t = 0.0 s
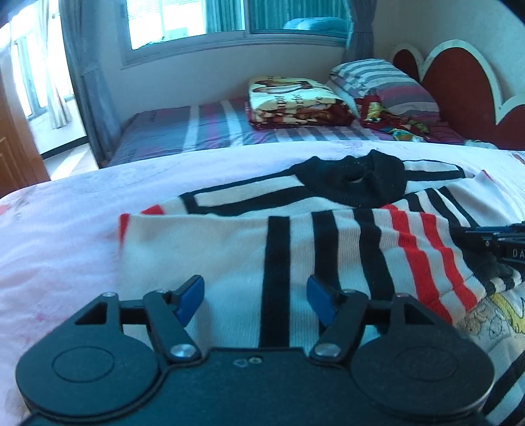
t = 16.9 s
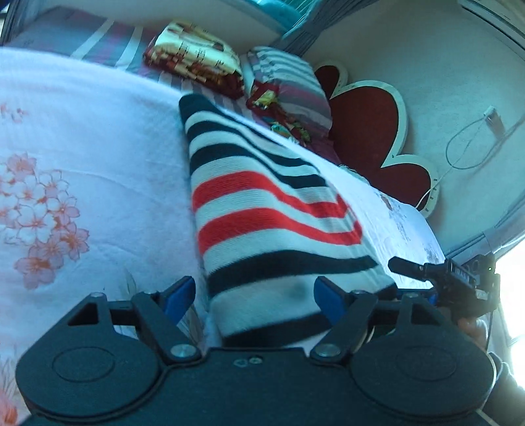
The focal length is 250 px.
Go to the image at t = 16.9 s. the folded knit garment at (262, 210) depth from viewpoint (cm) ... 17.3
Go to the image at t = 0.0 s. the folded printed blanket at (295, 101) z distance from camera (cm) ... 99.1
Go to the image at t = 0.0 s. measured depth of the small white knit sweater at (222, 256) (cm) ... 18.4
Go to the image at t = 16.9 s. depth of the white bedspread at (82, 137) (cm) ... 15.4
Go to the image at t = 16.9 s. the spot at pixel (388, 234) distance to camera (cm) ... 51.2
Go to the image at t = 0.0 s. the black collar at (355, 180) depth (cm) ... 25.9
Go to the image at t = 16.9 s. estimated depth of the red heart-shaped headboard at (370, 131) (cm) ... 131.8
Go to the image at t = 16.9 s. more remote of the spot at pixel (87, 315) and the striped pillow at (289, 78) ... striped pillow at (289, 78)
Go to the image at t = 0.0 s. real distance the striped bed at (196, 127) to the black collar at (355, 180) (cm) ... 104.4
